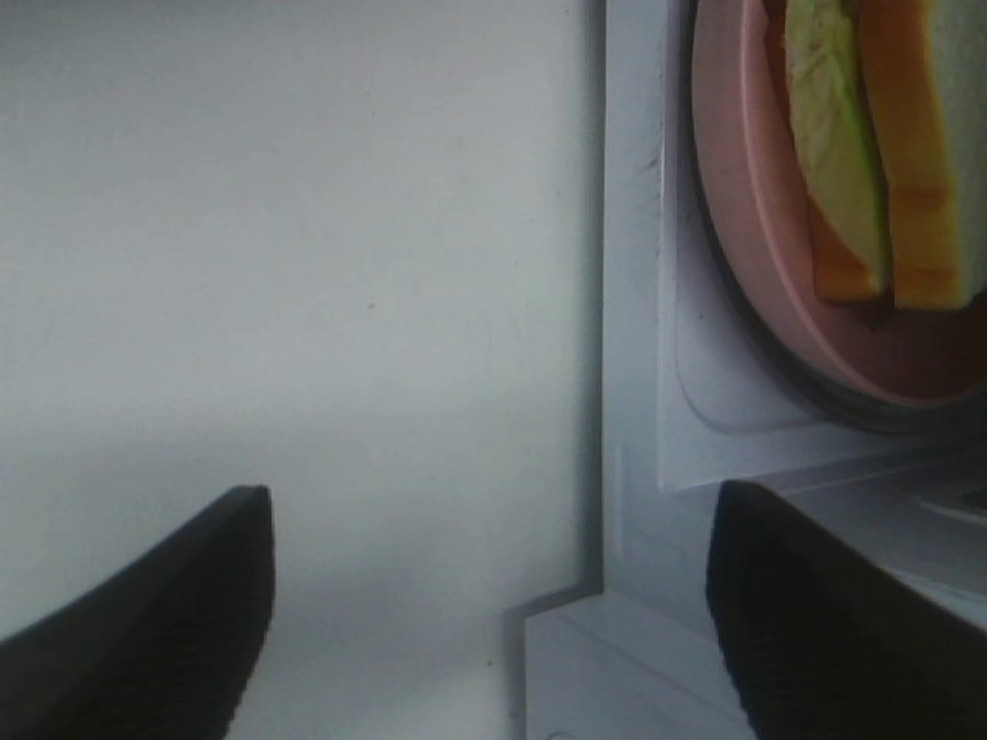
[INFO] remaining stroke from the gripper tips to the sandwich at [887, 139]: 140 millimetres
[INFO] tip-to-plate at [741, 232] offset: 74 millimetres right, 22 millimetres up and 116 millimetres forward
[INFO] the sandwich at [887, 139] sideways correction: 123 millimetres right
